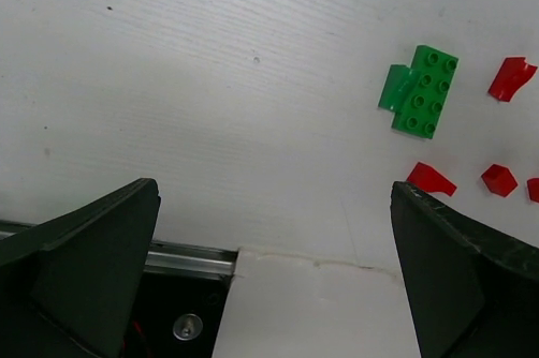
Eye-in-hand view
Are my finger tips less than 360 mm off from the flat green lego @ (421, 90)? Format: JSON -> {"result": true}
